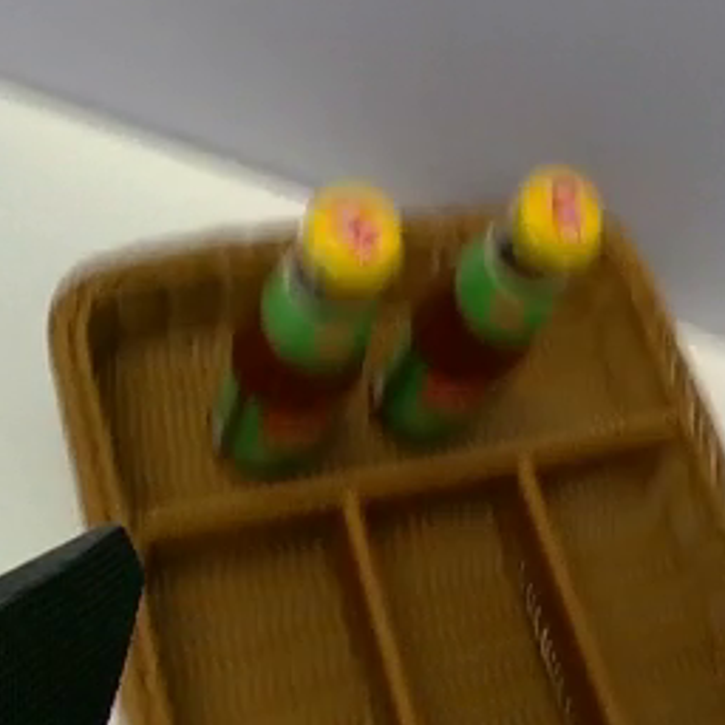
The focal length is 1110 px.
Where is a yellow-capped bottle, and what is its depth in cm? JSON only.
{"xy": [474, 327], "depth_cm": 44.2}
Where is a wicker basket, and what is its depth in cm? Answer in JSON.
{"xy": [514, 613], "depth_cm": 52.8}
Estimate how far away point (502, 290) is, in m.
0.42
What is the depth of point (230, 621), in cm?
48.6
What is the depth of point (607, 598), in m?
0.55
